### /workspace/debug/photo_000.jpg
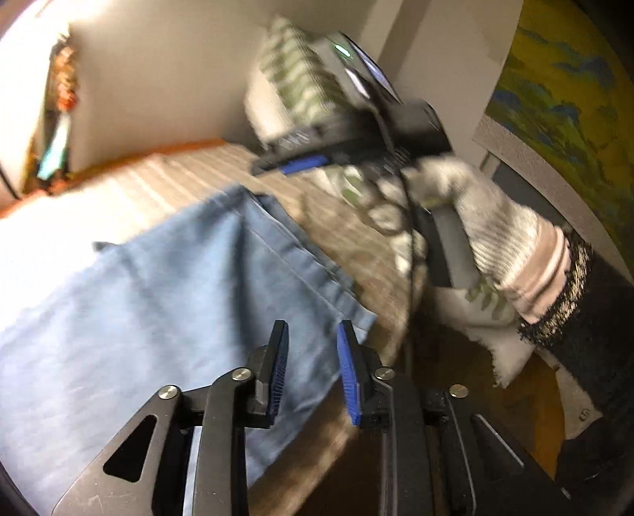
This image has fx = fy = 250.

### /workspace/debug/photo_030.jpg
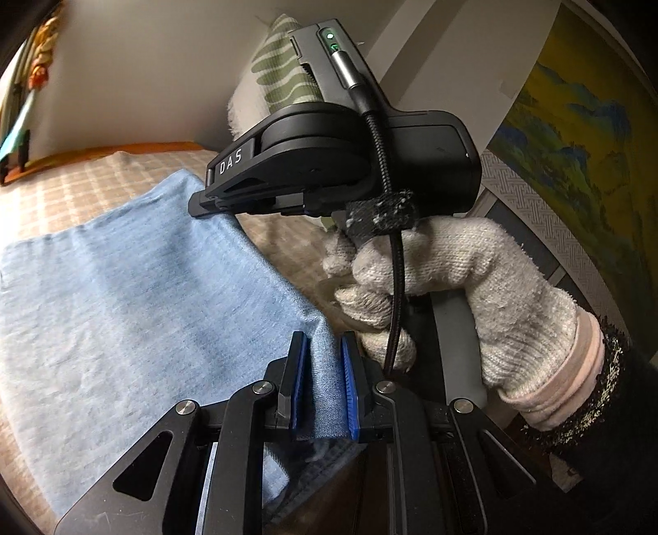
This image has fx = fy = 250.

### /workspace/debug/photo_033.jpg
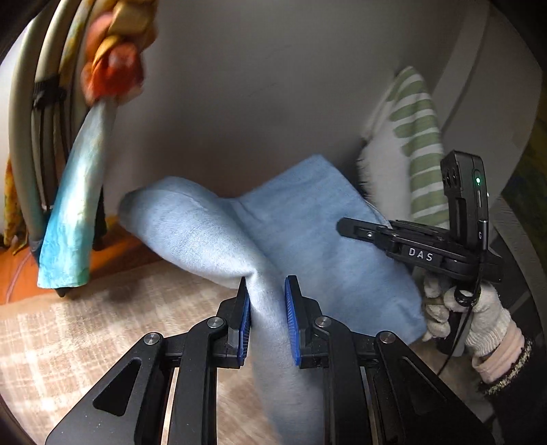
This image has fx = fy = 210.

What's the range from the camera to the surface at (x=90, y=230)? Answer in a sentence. The camera is separated from the surface at (x=90, y=230) by 8.2 cm.
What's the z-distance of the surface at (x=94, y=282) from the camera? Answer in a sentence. The camera is separated from the surface at (x=94, y=282) by 12.2 cm.
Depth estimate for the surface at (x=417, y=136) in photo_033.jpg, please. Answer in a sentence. The z-distance from the camera to the surface at (x=417, y=136) in photo_033.jpg is 33.0 cm.
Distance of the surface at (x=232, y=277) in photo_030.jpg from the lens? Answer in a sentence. The distance between the lens and the surface at (x=232, y=277) in photo_030.jpg is 14.3 cm.
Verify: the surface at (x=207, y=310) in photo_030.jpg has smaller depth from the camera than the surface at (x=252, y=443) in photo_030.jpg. No.
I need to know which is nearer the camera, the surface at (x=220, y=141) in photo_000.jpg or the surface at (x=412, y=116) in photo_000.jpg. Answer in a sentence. In the comparison between the surface at (x=220, y=141) in photo_000.jpg and the surface at (x=412, y=116) in photo_000.jpg, the closer to the camera is the surface at (x=412, y=116) in photo_000.jpg.
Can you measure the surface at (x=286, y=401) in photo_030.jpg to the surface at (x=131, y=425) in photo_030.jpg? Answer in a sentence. The actual distance between the surface at (x=286, y=401) in photo_030.jpg and the surface at (x=131, y=425) in photo_030.jpg is close to 9.3 cm.
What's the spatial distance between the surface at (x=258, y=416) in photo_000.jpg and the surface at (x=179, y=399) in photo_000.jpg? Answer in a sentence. The surface at (x=258, y=416) in photo_000.jpg and the surface at (x=179, y=399) in photo_000.jpg are 2.6 cm apart.
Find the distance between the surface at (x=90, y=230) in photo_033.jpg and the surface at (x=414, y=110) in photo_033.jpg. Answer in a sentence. From the surface at (x=90, y=230) in photo_033.jpg to the surface at (x=414, y=110) in photo_033.jpg it is 52.0 cm.
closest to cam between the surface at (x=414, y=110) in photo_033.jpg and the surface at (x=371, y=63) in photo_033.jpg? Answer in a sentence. Weighing the surface at (x=414, y=110) in photo_033.jpg against the surface at (x=371, y=63) in photo_033.jpg for camera distance, the nearer is the surface at (x=371, y=63) in photo_033.jpg.
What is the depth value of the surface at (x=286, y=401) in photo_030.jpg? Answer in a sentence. The estimated depth of the surface at (x=286, y=401) in photo_030.jpg from the camera is 6.8 cm.
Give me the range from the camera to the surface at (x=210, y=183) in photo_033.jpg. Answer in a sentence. The surface at (x=210, y=183) in photo_033.jpg lies at roughly 24.0 cm from the camera.
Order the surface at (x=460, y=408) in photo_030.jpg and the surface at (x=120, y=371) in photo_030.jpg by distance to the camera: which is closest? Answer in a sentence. Out of the surface at (x=460, y=408) in photo_030.jpg and the surface at (x=120, y=371) in photo_030.jpg, closest to the camera is the surface at (x=460, y=408) in photo_030.jpg.
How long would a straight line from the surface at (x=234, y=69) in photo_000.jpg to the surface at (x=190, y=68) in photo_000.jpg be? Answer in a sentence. The surface at (x=234, y=69) in photo_000.jpg and the surface at (x=190, y=68) in photo_000.jpg are 11.6 cm apart.
